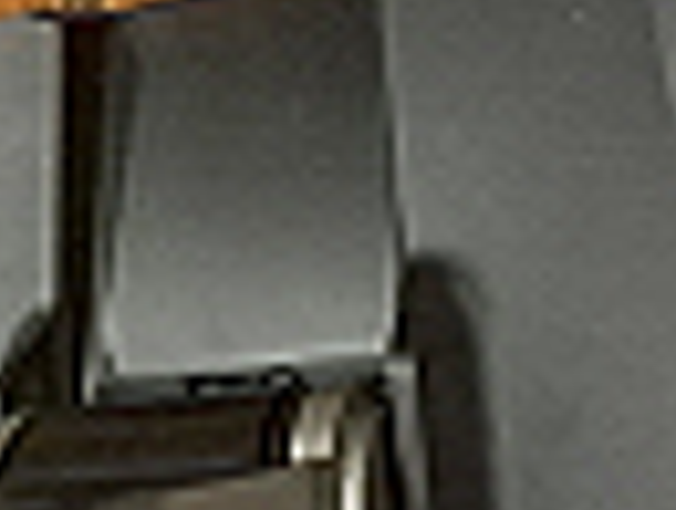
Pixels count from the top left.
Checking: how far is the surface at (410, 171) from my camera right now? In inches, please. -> 16.9 in
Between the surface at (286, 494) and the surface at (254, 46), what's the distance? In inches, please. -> 11.4 in
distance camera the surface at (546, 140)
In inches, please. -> 16.3 in
